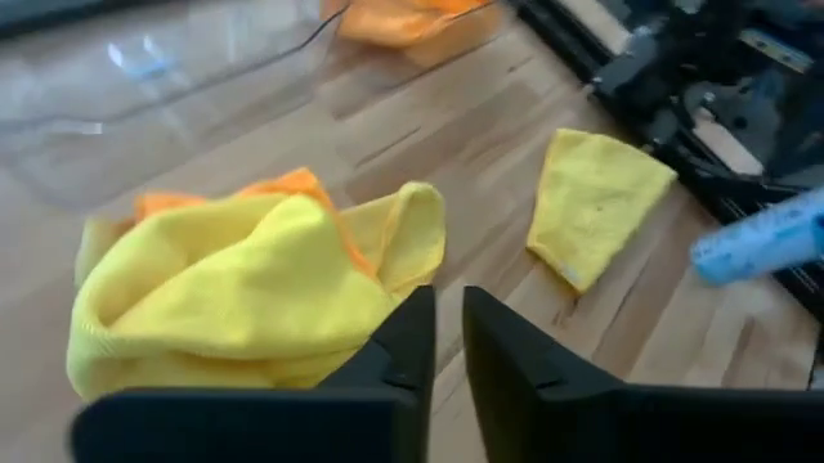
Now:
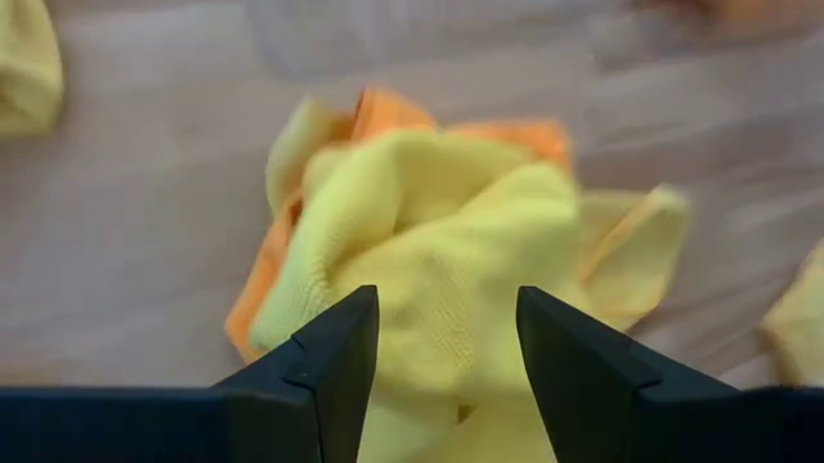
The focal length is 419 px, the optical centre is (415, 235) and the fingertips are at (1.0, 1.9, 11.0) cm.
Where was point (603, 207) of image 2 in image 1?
[373, 210]
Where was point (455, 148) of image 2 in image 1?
[223, 207]
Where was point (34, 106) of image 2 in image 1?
out of view
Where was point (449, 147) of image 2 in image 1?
[218, 208]
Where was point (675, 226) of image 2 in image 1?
[435, 205]
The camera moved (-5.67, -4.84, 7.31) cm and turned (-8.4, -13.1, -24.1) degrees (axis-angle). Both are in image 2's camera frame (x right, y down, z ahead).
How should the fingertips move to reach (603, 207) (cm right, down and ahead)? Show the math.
Same point in image 1: (373, 210)
Lens distortion: small
Corrected for the turn = (373, 210) rotated by (8.4, 13.1, 24.1) degrees = (494, 153)
Shift in x = 494 - 603 = -109 px
Pixels from centre = 494 - 415 = 79 px
Depth = (focal length * move right - pixels from centre * move ahead) / shift = (419 * (-5.67) - 79 * 7.31) / (-109) = (-2375.73 - 577.49) / (-109) = -2953.22 / (-109) = 27.1 cm
Right of the camera = (x - centre x) * depth / focal length = (603 - 415) * 27.1 / 419 = 12.2 cm
Down from the camera = (y - centre y) * depth / focal length = (207 - 235) * 27.1 / 419 = -1.8 cm
From the fingertips = (right, down, depth) - fingertips = (12.2, -1.8, 27.1) - (1.0, 1.9, 11.0) = (11.2, -3.7, 16.1) cm
Between the fingers? no
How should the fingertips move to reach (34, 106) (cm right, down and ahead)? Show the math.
Same point in image 1: out of view, so can't triangulate
Depth by eye ~ 20.2 cm
Right of the camera ~ -18.6 cm
Down from the camera ~ -6.4 cm
From the fingertips = (right, down, depth) - fingertips = (-18.6, -6.4, 20.2) - (1.0, 1.9, 11.0) = (-19.6, -8.3, 9.2) cm
Between the fingers? no
